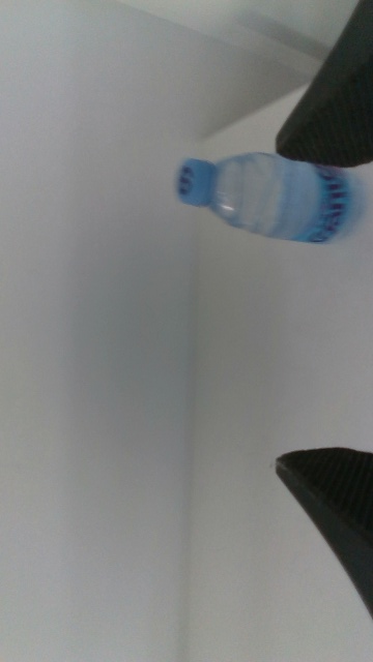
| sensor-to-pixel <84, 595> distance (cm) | 58.3 |
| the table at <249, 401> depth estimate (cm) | 53.3 |
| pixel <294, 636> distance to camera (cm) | 46.6 |
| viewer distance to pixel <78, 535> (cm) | 57.5 |
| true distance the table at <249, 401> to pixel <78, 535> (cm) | 26.8 |
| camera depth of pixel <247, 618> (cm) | 53.4 |
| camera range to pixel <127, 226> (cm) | 58.8 |
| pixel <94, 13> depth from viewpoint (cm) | 55.2 |
